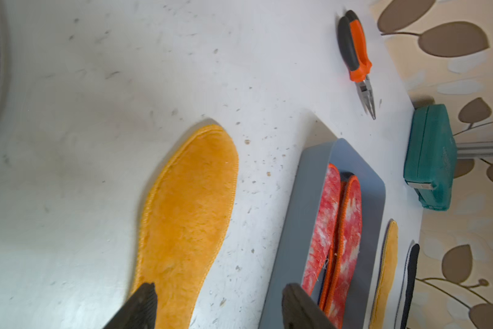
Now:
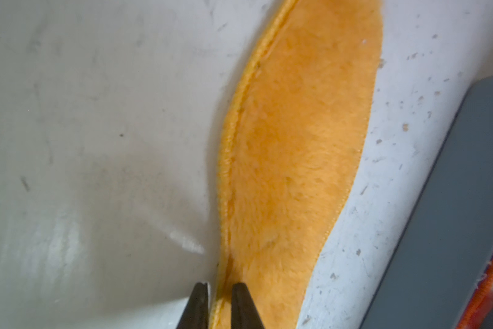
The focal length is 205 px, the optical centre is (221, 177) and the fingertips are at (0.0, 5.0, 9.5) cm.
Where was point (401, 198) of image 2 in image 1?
[274, 215]
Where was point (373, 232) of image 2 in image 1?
[260, 237]
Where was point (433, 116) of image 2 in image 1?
[284, 167]
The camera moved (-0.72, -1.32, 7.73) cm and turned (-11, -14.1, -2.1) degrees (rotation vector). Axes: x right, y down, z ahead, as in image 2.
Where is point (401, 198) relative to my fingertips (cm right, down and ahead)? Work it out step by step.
In image 1: (274, 215)
Lens distortion: small
Without the rotation = (274, 215) rotated by (11, 14.1, 2.1) degrees = (330, 180)
Shift in x = 330 - 401 = -71 px
Pixels from centre = 330 - 221 = 109 px
Depth = (focal length * move right - pixels from centre * move ahead) / shift = (205 * (-0.72) - 109 * 7.73) / (-71) = (-147.6 - 842.57) / (-71) = -990.17 / (-71) = 13.9 cm
Right of the camera = (x - centre x) * depth / focal length = (401 - 221) * 13.9 / 205 = 12.2 cm
Down from the camera = (y - centre y) * depth / focal length = (198 - 177) * 13.9 / 205 = 1.4 cm
From the fingertips = (right, down, depth) - fingertips = (12.2, 1.4, 13.9) - (0.0, 5.0, 9.5) = (12.2, -3.6, 4.4) cm
Would the fingertips close on that exact spot? no
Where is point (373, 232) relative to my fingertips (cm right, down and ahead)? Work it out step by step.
In image 1: (260, 237)
Lens distortion: small
Without the rotation = (260, 237) rotated by (11, 14.1, 2.1) degrees = (312, 201)
Shift in x = 312 - 373 = -61 px
Pixels from centre = 312 - 221 = 91 px
Depth = (focal length * move right - pixels from centre * move ahead) / shift = (205 * (-0.72) - 91 * 7.73) / (-61) = (-147.6 - 703.43) / (-61) = -851.03 / (-61) = 14.0 cm
Right of the camera ~ 10.4 cm
Down from the camera ~ 3.6 cm
From the fingertips = (right, down, depth) - fingertips = (10.4, 3.6, 14.0) - (0.0, 5.0, 9.5) = (10.4, -1.4, 4.5) cm
Would the fingertips close on that exact spot? no
